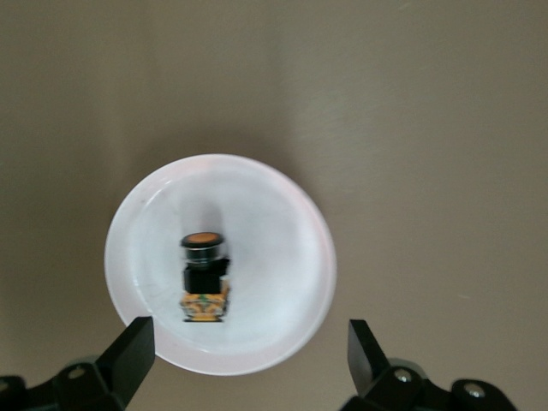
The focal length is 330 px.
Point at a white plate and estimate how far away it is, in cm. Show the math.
Pixel: (233, 196)
Edges: (105, 264), (335, 264)
Apparent size = 335 - 105 = 230 px
Actual size ~ 18.8 cm
Depth = focal length * actual size / apparent size = 330 * 18.8 / 230 = 27.0 cm
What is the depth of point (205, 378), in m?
0.30
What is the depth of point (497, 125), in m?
0.26
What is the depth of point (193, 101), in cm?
26.6
